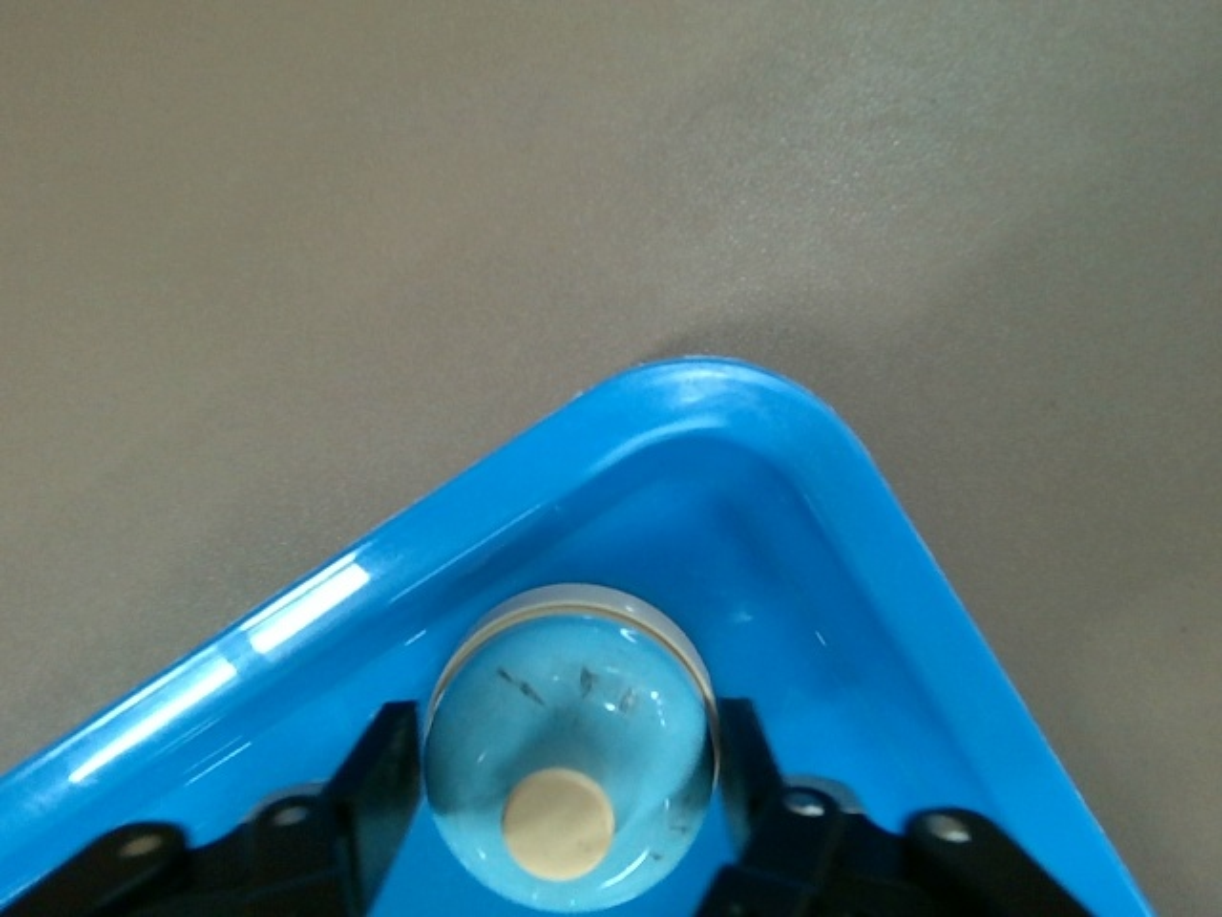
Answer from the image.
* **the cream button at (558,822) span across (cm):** 1.9
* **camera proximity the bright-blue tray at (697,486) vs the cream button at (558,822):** cream button
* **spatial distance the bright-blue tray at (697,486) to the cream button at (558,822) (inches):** 2.8
